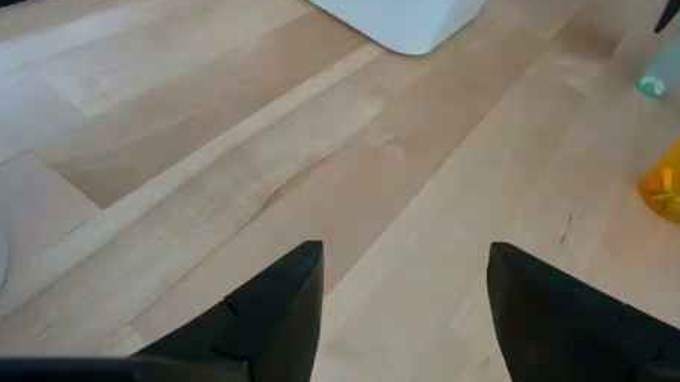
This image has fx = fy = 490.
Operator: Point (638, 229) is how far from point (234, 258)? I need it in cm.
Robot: approx. 22.0 cm
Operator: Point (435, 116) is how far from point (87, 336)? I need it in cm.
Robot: approx. 20.9 cm
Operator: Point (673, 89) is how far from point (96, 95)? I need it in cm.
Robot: approx. 42.0 cm
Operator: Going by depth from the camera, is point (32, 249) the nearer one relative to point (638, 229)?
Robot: yes
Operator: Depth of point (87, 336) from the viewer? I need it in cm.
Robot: approx. 16.9 cm
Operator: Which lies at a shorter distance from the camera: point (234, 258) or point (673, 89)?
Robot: point (234, 258)
